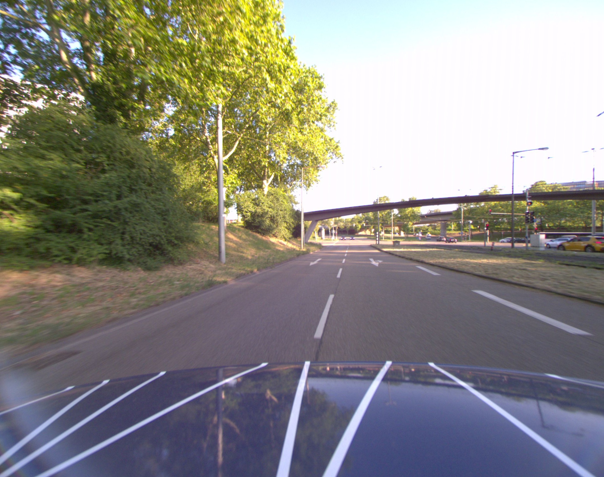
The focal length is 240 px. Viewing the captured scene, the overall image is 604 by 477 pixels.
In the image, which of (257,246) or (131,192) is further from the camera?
(257,246)

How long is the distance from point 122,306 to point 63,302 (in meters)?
1.35

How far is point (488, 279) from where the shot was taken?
809 centimetres

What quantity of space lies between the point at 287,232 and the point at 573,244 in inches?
1062

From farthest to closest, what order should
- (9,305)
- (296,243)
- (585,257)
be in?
(296,243)
(585,257)
(9,305)

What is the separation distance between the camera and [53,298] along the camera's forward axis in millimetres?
5906

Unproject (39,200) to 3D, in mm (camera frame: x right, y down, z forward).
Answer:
(-7012, -1023, 6627)

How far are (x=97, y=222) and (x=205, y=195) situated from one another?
13.1m

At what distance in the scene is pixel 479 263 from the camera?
11419 millimetres

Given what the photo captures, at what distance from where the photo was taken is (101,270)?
8019mm

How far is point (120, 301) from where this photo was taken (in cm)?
630

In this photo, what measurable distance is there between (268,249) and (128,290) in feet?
48.2

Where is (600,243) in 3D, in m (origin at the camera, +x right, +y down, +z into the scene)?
(23.14, 0.41, 18.04)

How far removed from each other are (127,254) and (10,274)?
2686 millimetres

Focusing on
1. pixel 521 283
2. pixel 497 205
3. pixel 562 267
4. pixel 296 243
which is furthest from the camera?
pixel 497 205

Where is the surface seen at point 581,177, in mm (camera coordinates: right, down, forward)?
(30025, -6554, 25125)

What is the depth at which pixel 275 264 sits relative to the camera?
14.6 meters

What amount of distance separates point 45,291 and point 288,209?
78.4 ft

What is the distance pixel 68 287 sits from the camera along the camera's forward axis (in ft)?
21.4

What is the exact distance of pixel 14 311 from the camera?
16.9 ft

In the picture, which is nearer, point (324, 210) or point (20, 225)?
point (20, 225)

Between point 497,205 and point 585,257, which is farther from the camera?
point 497,205

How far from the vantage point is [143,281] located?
8.10 meters
